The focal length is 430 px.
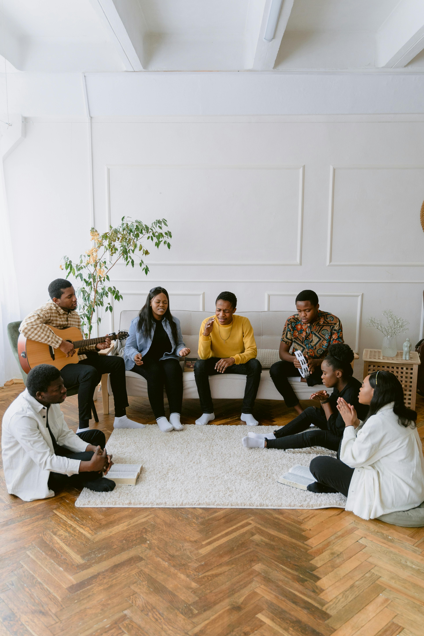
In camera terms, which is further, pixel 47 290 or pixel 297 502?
pixel 47 290

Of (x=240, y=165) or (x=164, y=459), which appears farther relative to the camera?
(x=240, y=165)

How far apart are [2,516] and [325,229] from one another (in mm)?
3436

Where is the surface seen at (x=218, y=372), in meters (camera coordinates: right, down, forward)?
(0.05, 0.42, 3.32)

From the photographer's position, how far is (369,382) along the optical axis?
204 cm

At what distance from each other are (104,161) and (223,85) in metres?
1.29

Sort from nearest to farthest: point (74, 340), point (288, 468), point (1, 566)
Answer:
point (1, 566) → point (288, 468) → point (74, 340)

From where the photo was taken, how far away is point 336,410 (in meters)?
2.66

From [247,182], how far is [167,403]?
7.15 ft

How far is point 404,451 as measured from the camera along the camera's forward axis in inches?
76.7

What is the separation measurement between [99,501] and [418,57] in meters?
4.17

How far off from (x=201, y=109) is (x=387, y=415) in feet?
10.5

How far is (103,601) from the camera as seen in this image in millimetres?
1564

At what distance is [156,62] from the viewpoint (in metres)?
3.73

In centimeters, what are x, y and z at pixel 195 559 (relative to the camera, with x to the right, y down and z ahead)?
(-7, 101, 179)

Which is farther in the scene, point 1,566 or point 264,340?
point 264,340

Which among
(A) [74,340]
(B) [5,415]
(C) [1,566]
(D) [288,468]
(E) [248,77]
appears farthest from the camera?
(E) [248,77]

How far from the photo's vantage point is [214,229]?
4098 millimetres

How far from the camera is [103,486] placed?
7.47 ft

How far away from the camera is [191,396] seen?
3328mm

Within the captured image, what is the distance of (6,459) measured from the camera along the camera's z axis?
2.16 metres

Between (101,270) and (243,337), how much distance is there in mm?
1310

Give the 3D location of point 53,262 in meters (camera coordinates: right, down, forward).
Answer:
(-1.56, -0.54, 4.19)
